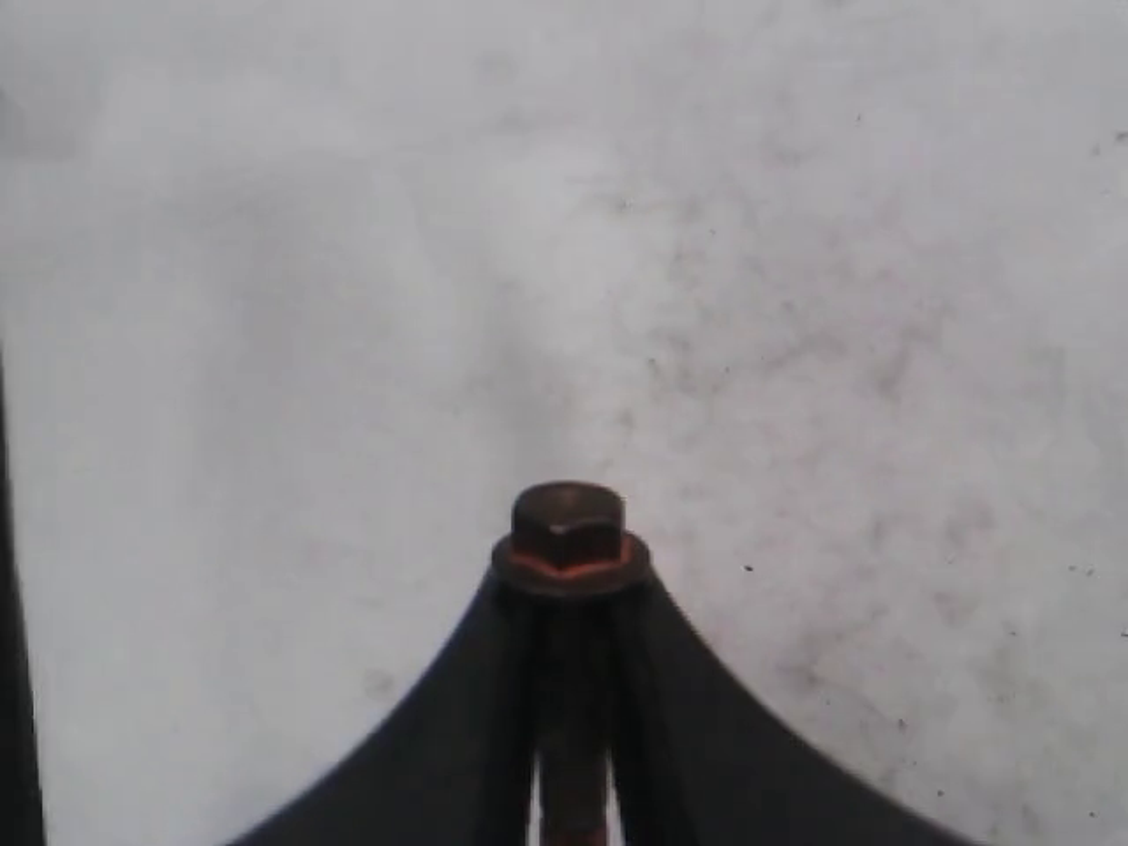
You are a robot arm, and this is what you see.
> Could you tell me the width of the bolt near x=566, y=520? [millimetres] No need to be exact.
about 14 millimeters
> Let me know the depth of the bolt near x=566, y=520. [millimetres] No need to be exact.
about 103 millimeters
